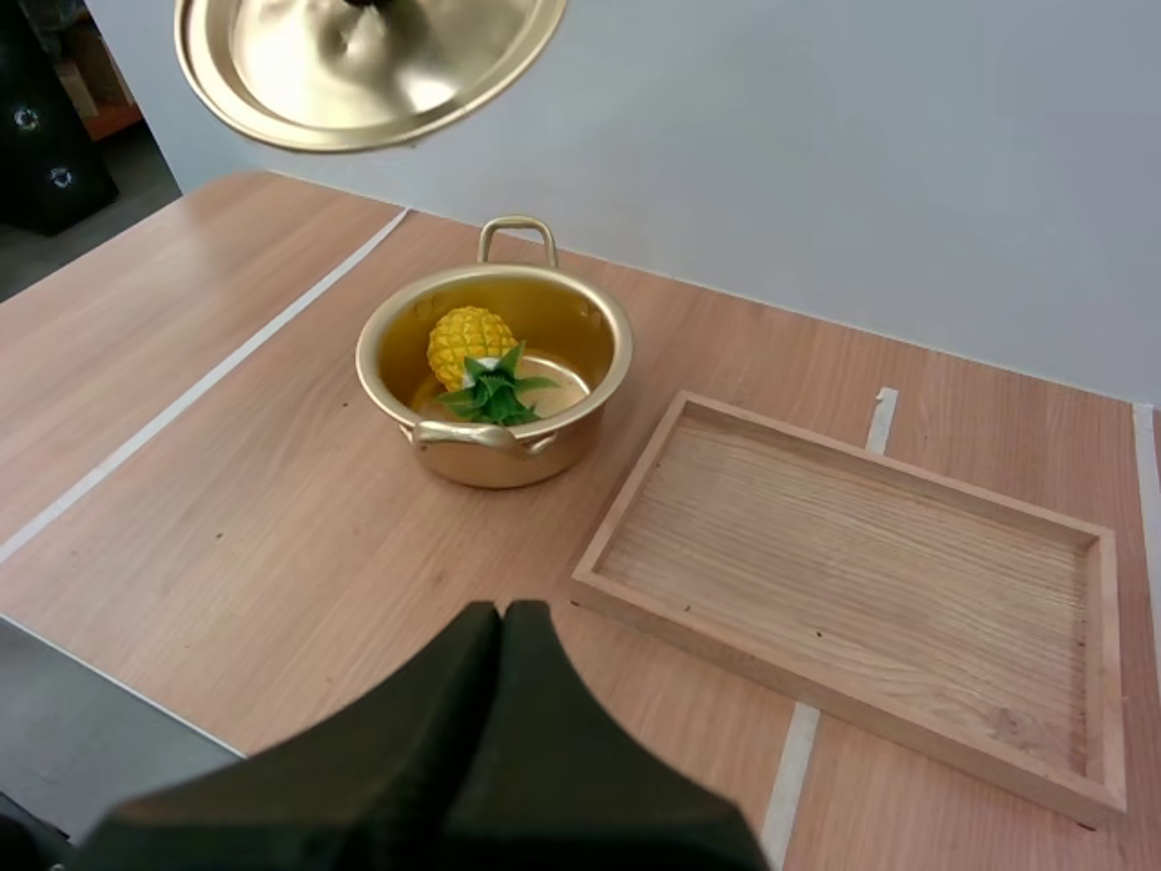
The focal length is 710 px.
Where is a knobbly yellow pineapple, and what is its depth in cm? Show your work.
Pixel: (468, 331)
Edge pixels: (432, 369), (497, 316)
Apparent span = sqrt((497 - 432)^2 + (369 - 316)^2) = 84 px
True span: about 5.4 cm
Depth = focal length * true span / apparent span = 710 * 5.4 / 84 = 45.6 cm
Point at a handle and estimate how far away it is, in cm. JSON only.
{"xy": [514, 222], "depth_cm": 47.9}
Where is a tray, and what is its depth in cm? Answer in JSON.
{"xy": [933, 608], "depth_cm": 37.3}
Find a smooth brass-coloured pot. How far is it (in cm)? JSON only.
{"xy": [574, 327], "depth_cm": 48.2}
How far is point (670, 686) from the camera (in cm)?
35.3
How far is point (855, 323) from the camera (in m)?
0.543
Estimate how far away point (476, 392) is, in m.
0.433
